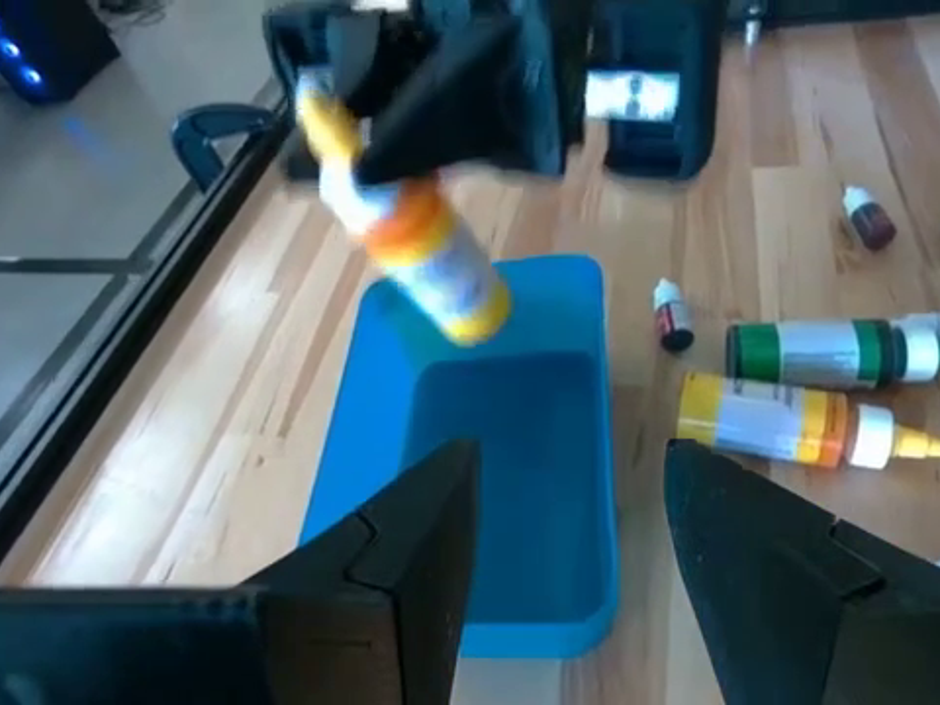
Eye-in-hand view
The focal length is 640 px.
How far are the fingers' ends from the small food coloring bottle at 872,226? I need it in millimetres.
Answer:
341mm
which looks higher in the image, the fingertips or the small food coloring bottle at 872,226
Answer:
the small food coloring bottle at 872,226
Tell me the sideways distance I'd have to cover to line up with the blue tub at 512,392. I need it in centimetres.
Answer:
left: 1.9cm
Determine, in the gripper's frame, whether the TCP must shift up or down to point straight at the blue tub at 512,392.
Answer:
down
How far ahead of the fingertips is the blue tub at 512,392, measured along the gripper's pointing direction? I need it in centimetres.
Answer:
23.4cm
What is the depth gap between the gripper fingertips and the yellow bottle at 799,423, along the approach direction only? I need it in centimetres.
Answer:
16.1cm
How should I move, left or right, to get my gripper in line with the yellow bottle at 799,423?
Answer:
right
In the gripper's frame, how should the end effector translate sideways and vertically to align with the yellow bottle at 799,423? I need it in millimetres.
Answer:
right: 112mm, then down: 70mm
